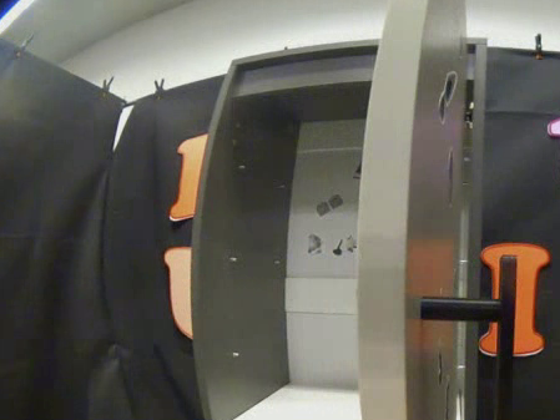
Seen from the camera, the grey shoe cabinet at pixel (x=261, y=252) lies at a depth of 0.70 meters.
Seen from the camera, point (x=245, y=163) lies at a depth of 0.68 meters.
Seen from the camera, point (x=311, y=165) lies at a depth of 0.79 meters.
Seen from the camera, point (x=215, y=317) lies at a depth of 0.58 meters.
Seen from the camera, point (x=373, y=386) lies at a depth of 0.12 meters.
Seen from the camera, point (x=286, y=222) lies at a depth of 0.77 meters.
